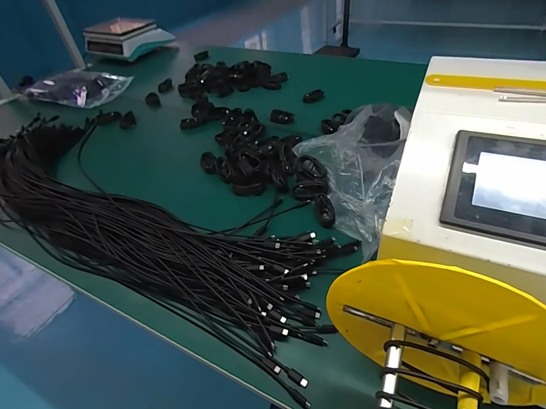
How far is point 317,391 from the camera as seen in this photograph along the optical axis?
1.391 feet

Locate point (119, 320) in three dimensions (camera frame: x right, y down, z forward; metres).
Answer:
(-0.686, 0.522, 1.413)

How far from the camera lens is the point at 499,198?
0.847 feet

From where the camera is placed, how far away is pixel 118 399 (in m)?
1.371

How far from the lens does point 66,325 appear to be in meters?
1.313

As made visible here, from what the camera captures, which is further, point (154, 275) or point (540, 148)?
point (154, 275)

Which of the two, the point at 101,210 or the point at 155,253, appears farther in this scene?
the point at 101,210

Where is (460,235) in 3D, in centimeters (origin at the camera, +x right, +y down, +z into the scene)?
(16.2, 2.7, 26.1)

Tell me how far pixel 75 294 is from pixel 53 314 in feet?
0.344

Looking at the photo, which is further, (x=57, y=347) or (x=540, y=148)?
(x=57, y=347)

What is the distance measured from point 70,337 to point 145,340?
29.5 cm

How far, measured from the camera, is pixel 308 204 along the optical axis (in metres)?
0.636

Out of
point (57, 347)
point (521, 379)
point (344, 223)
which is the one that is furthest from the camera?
point (57, 347)

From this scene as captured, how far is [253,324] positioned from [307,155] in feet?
1.265

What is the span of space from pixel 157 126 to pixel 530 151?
0.943 metres

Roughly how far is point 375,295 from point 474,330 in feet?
0.256

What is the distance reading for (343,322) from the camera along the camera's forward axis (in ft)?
1.086

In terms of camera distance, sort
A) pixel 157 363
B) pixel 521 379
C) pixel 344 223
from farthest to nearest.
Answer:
pixel 157 363 > pixel 344 223 > pixel 521 379

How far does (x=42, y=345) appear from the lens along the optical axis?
126.9cm

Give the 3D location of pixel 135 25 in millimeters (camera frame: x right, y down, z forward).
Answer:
(-594, -776, 1365)

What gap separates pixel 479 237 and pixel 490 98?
16.3cm

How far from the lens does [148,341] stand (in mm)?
1454

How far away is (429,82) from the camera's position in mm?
366
